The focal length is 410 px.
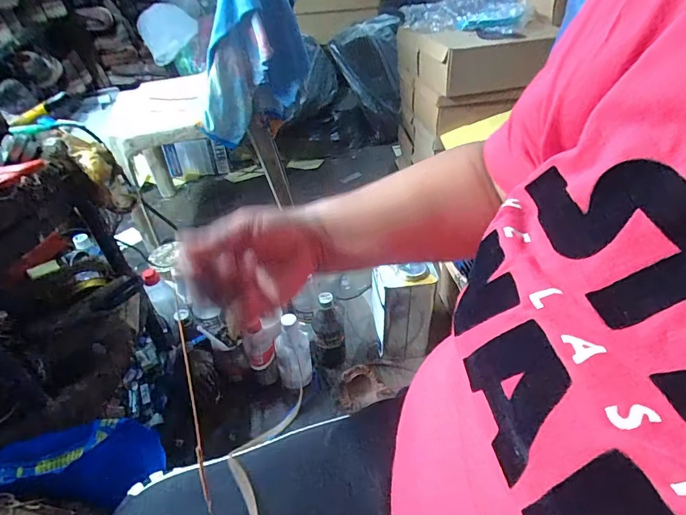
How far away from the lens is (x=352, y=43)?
5.215 ft

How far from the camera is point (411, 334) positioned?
2.930 feet

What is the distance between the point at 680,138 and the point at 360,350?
0.823 meters

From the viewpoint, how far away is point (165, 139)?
0.974 metres

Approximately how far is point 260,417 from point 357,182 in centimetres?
93.7

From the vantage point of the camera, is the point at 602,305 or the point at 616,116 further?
the point at 616,116

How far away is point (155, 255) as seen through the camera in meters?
1.075

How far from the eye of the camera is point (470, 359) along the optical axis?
19.6cm

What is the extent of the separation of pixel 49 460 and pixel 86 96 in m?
1.439

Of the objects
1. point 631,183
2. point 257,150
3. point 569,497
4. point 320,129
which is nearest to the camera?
point 569,497

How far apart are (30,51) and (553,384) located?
1647 millimetres

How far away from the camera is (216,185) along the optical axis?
1.477m

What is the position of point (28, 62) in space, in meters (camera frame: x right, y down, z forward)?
(-0.936, -0.581, 1.226)

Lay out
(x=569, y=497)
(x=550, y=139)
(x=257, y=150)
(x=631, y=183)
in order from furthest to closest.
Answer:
(x=257, y=150)
(x=550, y=139)
(x=631, y=183)
(x=569, y=497)

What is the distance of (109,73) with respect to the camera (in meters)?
1.625

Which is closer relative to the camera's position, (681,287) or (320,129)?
(681,287)

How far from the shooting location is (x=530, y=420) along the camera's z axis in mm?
153

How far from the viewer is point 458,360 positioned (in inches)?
8.15

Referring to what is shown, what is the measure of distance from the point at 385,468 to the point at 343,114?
4.861 feet

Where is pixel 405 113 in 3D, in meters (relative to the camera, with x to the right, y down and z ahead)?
(0.188, -0.432, 1.238)

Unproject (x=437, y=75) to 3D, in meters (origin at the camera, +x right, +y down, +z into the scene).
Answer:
(0.231, -0.446, 1.007)

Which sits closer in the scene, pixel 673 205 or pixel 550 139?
pixel 673 205

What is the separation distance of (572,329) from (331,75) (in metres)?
1.592
